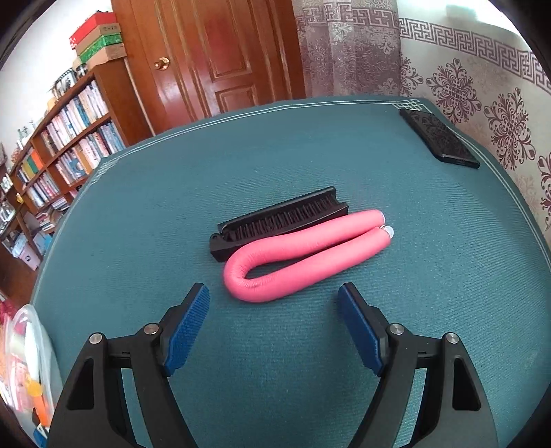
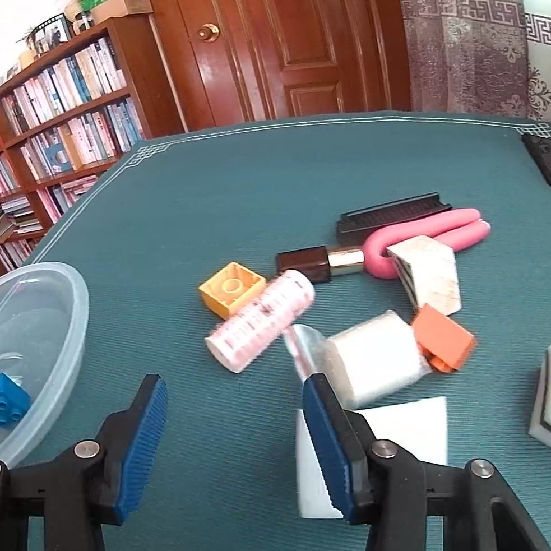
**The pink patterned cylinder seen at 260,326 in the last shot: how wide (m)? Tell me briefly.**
Looks like 0.026 m.

